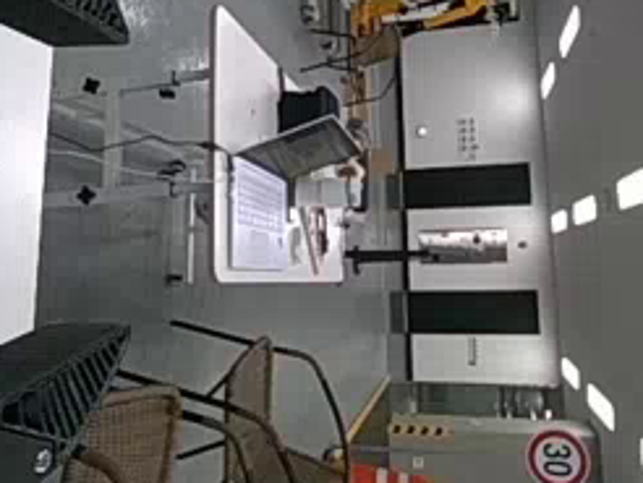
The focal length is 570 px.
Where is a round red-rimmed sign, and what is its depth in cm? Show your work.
Position in the image: (560, 463)
Endpoints: (529, 460), (589, 460)
Apparent size = 589 − 529 = 60 px
Real size ≈ 43.9 cm
Distance = focal length × real size / apparent size = 570 × 43.9 / 60 = 417.1 cm
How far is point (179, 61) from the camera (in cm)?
254.0
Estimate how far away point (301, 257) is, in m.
1.682
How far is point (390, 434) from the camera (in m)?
7.608
